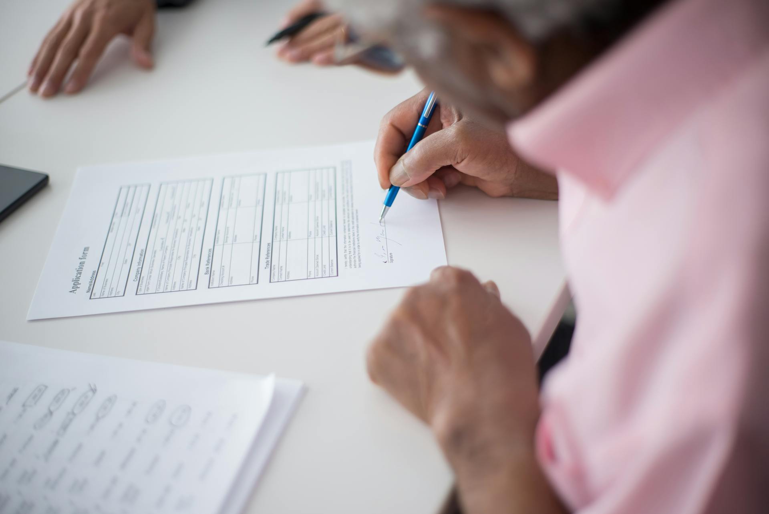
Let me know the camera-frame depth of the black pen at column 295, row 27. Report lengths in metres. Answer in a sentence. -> I'd say 0.772 m.
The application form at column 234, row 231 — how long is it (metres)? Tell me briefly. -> About 0.288 m, I think.
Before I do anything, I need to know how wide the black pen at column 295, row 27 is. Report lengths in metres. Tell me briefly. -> Around 0.010 m, I'd say.
